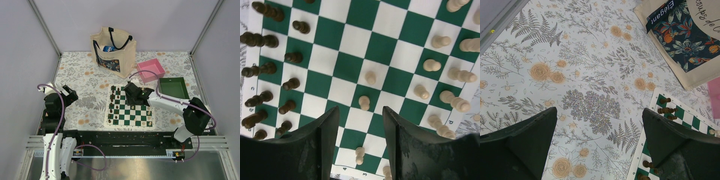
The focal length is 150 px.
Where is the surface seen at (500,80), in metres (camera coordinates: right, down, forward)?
(-0.215, -0.023, 0.310)

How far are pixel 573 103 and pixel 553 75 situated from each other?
0.275 ft

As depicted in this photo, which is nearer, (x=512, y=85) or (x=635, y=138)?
(x=512, y=85)

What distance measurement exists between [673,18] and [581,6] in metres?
0.27

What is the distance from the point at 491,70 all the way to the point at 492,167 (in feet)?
1.04

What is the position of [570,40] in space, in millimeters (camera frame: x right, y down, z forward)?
(-82, -136, 394)

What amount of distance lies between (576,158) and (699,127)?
416mm

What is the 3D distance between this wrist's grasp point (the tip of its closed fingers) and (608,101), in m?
0.24

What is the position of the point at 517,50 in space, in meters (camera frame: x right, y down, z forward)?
(-0.194, -0.096, 0.338)

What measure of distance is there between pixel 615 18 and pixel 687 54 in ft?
0.83

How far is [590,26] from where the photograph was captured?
43.0 centimetres

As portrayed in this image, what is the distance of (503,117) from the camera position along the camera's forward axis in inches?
11.66

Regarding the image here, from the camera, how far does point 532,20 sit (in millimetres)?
369

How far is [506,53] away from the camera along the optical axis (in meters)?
0.33

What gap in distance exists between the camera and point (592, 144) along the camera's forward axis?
34.6 cm

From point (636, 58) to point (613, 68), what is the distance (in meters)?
0.10

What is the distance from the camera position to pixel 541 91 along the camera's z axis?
33.4 cm

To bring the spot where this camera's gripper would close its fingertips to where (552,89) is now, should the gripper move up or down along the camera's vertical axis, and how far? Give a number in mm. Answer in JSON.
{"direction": "up", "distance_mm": 25}

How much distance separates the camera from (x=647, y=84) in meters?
0.45

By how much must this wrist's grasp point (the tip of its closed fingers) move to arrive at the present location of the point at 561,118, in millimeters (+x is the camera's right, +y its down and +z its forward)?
(-88, 43, 186)

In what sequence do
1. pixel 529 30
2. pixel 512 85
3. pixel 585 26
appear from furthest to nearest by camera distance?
pixel 585 26, pixel 529 30, pixel 512 85

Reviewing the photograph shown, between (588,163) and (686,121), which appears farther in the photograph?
(686,121)

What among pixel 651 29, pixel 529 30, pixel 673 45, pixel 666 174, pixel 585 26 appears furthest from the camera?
pixel 651 29

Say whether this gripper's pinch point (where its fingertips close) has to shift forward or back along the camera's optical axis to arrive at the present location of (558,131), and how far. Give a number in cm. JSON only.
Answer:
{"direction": "forward", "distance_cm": 17.7}

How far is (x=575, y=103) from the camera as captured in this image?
35.6cm

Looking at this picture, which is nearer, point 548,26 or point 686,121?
point 548,26

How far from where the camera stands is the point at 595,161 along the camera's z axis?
1.108ft
